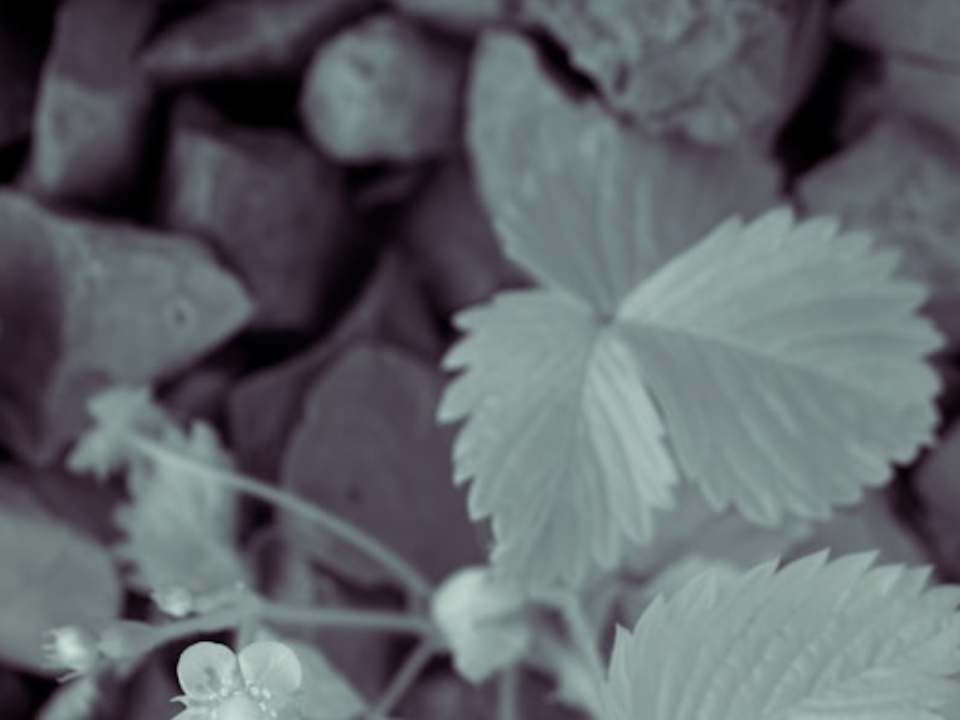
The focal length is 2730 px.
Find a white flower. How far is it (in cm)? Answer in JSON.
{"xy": [237, 708], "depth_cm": 25.7}
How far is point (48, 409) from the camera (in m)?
0.32
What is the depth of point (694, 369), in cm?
29.1
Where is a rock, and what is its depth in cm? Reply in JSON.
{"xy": [946, 228], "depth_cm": 32.3}
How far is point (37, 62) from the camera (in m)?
0.33
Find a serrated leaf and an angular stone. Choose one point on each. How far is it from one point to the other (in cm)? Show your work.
Serrated leaf: at (786, 363), depth ≈ 29.4 cm
Angular stone: at (86, 314), depth ≈ 32.0 cm
Offset across the image ≈ 8.0 cm
Depth offset = 32.0 - 29.4 = 2.6 cm
Distance = sqrt(offset across the image^2 + depth offset^2) = sqrt(8.0^2 + 2.6^2) = 8.4 cm
